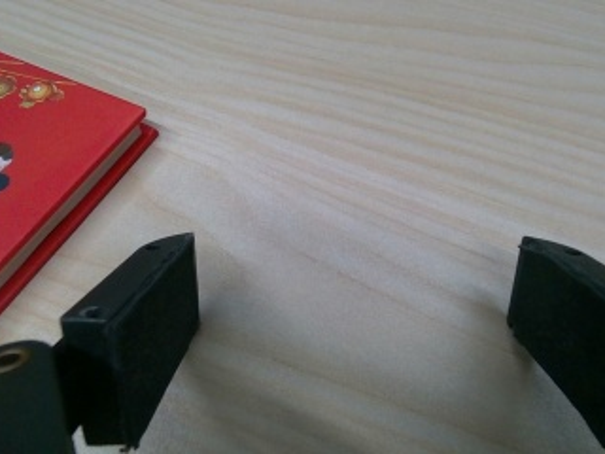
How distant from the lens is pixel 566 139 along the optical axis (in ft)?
0.422

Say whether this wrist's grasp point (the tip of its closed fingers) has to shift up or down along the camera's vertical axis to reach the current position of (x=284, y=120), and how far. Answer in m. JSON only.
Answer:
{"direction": "up", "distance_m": 0.041}

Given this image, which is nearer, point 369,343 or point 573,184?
point 369,343

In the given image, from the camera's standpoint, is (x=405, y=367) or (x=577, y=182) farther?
(x=577, y=182)

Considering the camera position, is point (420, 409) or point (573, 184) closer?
point (420, 409)

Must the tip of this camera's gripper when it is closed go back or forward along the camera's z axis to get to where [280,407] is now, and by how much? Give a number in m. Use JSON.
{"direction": "back", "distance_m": 0.020}

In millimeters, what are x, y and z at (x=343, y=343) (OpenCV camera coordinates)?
(10, 28, 99)

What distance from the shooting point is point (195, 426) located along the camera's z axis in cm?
9.1

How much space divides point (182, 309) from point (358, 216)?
0.057 meters

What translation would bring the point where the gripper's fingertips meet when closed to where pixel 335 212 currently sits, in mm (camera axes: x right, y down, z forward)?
(-2, -10, 5)

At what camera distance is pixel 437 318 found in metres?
0.101

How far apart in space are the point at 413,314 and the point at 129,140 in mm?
95

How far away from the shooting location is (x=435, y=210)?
0.117m

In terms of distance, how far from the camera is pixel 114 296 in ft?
0.207

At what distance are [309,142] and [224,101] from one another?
0.034m

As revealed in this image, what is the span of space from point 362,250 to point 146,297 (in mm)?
61

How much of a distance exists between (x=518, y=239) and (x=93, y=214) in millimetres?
120

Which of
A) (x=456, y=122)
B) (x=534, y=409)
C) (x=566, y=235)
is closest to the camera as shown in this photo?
(x=534, y=409)

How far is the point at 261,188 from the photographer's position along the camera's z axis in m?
0.122

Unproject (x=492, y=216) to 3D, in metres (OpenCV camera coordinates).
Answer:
(0.054, -0.003, 0.115)

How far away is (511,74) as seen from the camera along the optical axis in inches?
5.66

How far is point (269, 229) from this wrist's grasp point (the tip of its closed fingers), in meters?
0.022

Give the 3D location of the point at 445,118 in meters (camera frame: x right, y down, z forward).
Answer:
(0.047, -0.036, 0.134)

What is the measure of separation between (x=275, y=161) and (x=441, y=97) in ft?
0.204

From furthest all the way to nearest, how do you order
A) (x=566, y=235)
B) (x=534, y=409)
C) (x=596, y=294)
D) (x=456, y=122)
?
1. (x=456, y=122)
2. (x=566, y=235)
3. (x=534, y=409)
4. (x=596, y=294)

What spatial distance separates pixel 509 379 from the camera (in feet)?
0.308

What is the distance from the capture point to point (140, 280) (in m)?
0.068
